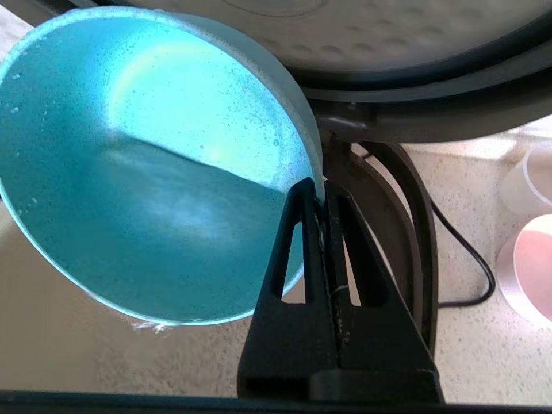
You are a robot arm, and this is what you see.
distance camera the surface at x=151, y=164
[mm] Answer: 184 mm
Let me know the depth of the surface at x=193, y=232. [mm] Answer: 189 mm
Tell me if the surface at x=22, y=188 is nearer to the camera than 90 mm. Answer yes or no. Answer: no
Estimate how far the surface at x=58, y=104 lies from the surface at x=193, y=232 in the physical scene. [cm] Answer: 8.1 cm
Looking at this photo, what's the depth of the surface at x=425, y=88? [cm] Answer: 20.7 cm
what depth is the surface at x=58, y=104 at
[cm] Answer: 15.2 cm
